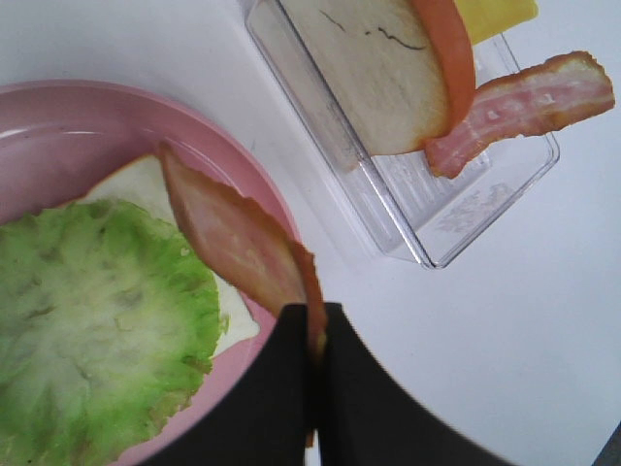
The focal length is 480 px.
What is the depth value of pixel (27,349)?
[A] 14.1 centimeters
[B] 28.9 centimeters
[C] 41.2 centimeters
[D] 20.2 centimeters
D
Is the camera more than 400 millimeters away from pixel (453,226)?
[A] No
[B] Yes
A
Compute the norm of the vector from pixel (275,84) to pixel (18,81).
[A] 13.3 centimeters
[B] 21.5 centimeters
A
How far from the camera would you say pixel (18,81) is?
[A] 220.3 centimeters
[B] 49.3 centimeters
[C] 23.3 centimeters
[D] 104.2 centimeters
C
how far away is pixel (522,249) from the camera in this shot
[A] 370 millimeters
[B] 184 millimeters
A
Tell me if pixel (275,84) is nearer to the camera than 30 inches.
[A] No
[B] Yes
B
